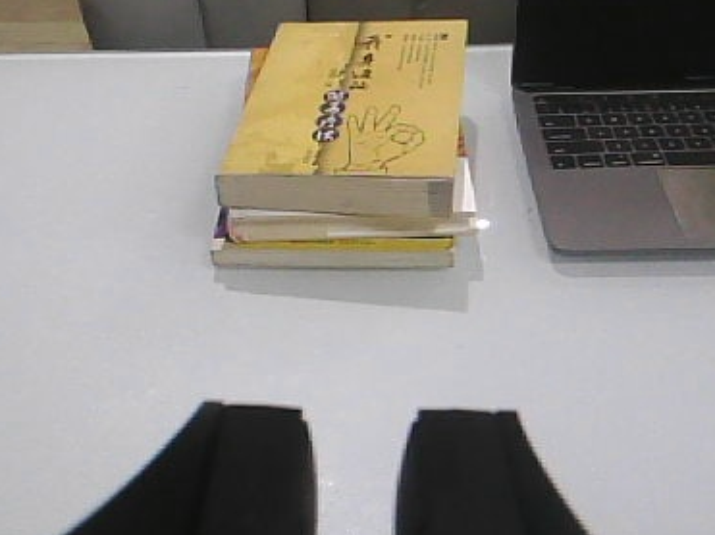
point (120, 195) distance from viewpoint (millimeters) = 669
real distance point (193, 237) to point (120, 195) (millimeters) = 77
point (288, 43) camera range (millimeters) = 705
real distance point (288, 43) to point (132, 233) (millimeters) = 190
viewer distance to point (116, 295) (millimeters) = 586
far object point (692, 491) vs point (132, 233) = point (132, 233)
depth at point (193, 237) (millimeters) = 630
